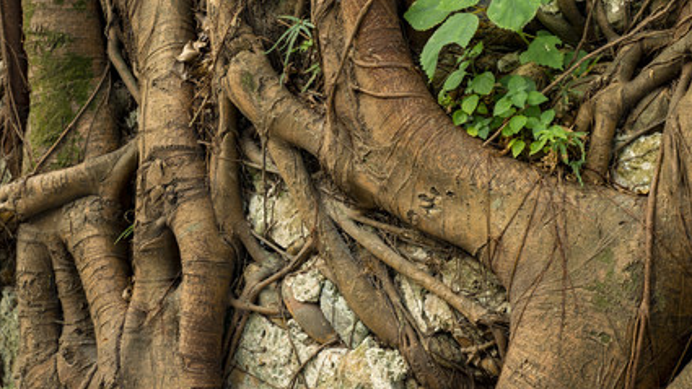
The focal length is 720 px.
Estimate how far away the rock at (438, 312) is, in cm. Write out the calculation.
Endpoints: (431, 293), (431, 332)
Physical size ≈ 13.1 cm
Size in pixels = 332 − 293 = 39 px
Depth = focal length × physical size ÷ size in pixels = 720 × 13.1 ÷ 39 = 241.8 cm
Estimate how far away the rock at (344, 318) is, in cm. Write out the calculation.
Endpoints: (321, 290), (360, 344)
Physical size ≈ 24.4 cm
Size in pixels = √((360 − 321)² + (344 − 290)²) = 67 px
Depth = focal length × physical size ÷ size in pixels = 720 × 24.4 ÷ 67 = 262.2 cm
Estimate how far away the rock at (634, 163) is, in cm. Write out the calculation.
Endpoints: (657, 131), (637, 194)
Physical size ≈ 19.9 cm
Size in pixels = √((657 − 637)² + (194 − 131)²) = 66 px
Depth = focal length × physical size ÷ size in pixels = 720 × 19.9 ÷ 66 = 217.1 cm
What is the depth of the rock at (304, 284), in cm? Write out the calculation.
Endpoints: (283, 284), (324, 284)
Physical size ≈ 15.4 cm
Size in pixels = 324 − 283 = 41 px
Depth = focal length × physical size ÷ size in pixels = 720 × 15.4 ÷ 41 = 270.4 cm
